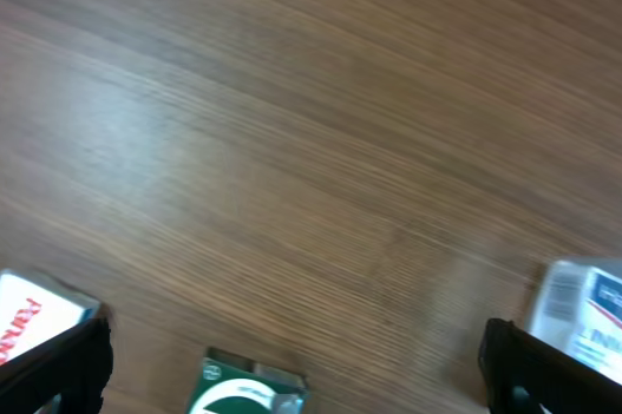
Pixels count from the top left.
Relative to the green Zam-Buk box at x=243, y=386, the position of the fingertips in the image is higher.
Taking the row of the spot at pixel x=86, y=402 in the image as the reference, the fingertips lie above it.
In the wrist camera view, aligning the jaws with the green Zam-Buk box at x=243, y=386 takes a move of 3 cm left and 11 cm down.
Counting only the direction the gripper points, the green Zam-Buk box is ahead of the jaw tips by 7 cm.
